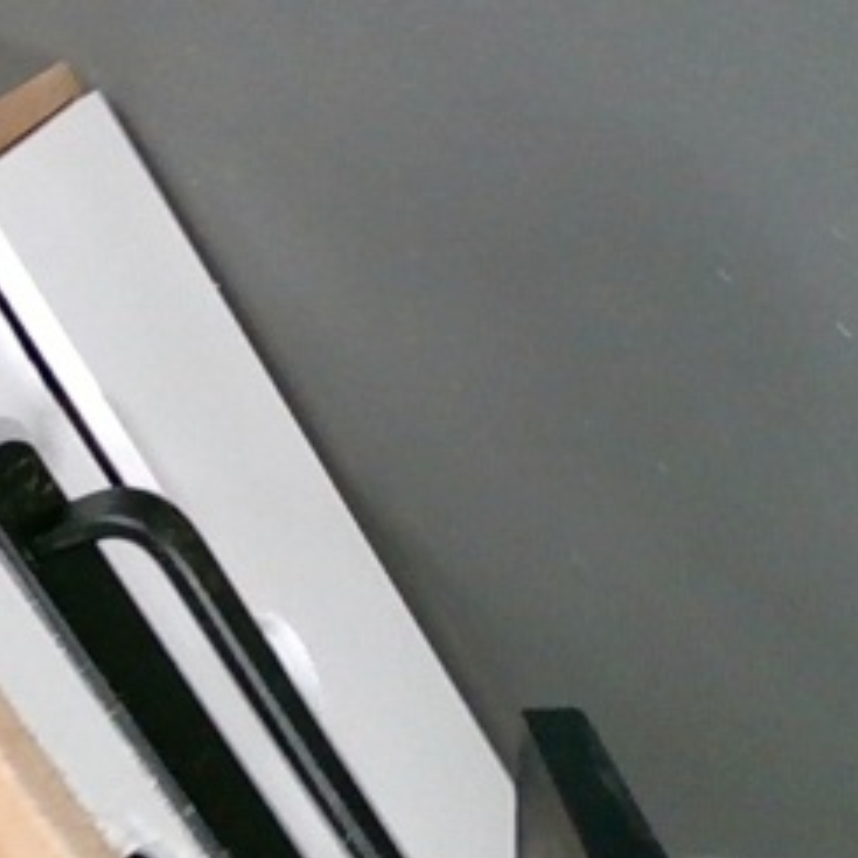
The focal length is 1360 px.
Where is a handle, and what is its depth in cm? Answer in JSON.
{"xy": [54, 534], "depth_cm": 30.8}
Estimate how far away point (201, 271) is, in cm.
43.2
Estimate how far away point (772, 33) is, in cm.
38.5
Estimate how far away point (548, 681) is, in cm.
48.0
